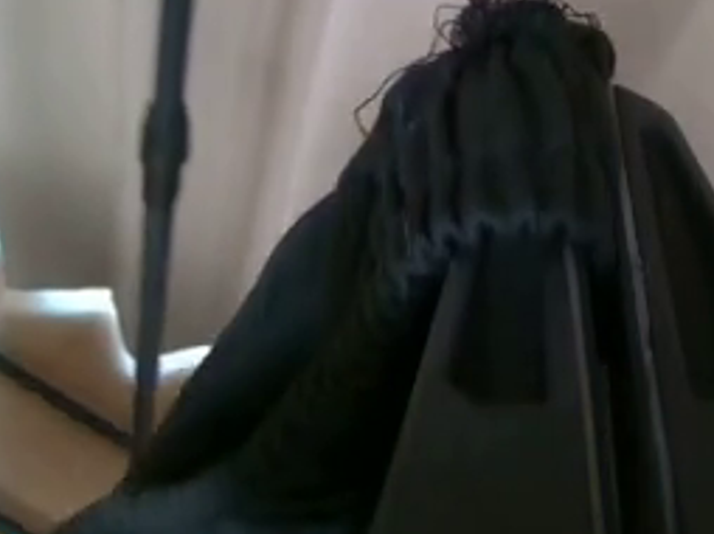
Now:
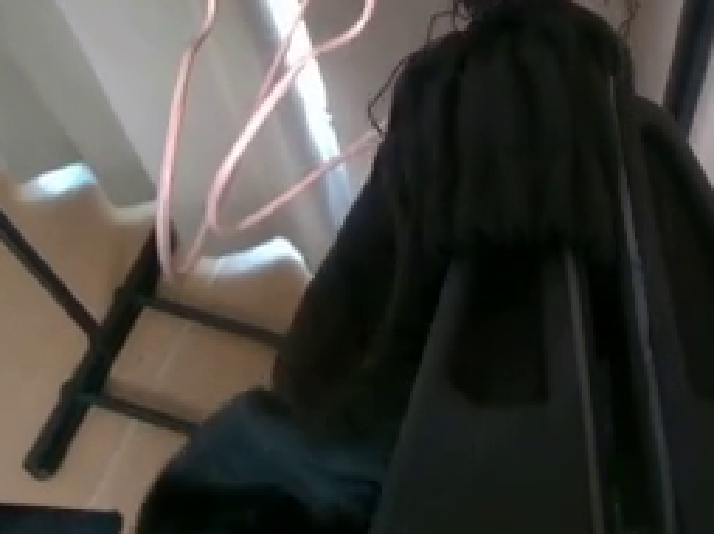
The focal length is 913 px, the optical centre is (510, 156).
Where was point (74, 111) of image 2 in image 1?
out of view
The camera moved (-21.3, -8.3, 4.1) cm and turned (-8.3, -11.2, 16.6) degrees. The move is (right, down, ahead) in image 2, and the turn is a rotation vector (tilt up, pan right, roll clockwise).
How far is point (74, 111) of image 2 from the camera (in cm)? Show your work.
In image 1: out of view, so can't triangulate
Depth ≈ 125.0 cm
